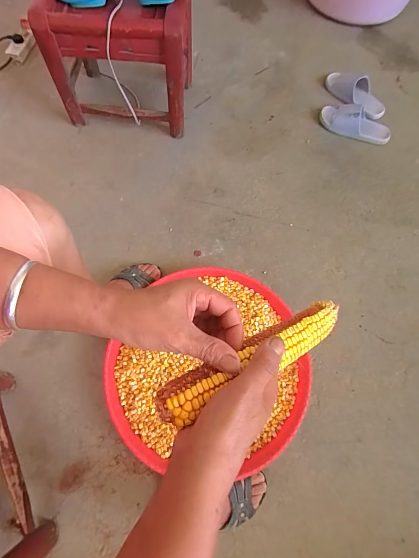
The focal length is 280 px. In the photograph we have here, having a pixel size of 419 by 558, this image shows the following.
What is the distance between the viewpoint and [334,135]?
3.330ft

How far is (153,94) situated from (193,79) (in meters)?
0.163

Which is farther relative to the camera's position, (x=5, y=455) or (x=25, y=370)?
(x=25, y=370)

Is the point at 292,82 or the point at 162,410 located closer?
the point at 162,410

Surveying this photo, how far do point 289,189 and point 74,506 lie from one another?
0.988m

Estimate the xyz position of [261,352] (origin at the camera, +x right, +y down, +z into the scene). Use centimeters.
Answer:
(4.4, 6.2, 24.1)

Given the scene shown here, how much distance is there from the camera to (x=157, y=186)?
0.887 meters

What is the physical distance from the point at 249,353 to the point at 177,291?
86 mm

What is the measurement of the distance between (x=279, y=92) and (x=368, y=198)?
543 mm

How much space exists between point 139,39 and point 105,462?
102.4 centimetres

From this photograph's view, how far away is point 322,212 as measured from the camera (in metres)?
0.885

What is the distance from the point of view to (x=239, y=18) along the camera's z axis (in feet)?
3.991

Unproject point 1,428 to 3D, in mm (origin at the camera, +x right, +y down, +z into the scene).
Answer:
(-423, 303, 577)

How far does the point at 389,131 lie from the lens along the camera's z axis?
40.36 inches

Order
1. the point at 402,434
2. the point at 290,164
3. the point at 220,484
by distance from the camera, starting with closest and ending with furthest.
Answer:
1. the point at 220,484
2. the point at 402,434
3. the point at 290,164

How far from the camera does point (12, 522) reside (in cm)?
58.1

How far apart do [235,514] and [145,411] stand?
0.882ft

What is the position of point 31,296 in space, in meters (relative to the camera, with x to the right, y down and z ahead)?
(-0.143, 0.014, 0.228)

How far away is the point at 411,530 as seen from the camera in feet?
1.959

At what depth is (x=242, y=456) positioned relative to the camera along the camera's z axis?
0.209 metres

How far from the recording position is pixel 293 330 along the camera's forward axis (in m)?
0.273

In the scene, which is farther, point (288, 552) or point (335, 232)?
point (335, 232)

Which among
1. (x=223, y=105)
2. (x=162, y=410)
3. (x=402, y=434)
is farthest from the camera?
(x=223, y=105)
